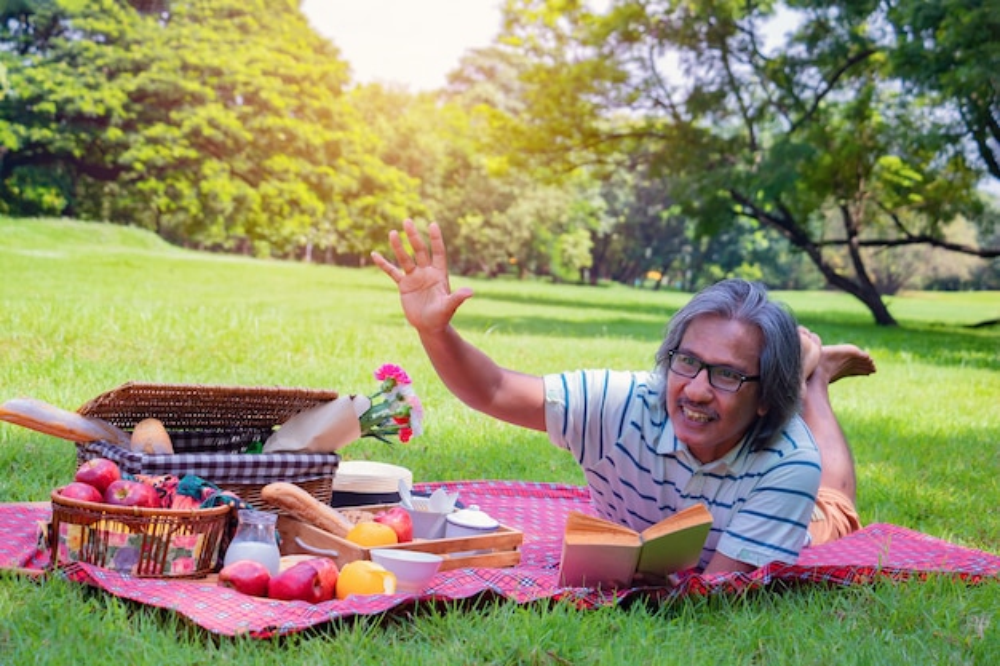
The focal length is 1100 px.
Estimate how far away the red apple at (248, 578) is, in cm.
258.2
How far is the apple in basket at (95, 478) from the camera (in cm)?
273.8
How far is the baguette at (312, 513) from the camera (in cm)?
289.3
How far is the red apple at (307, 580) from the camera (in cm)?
256.8
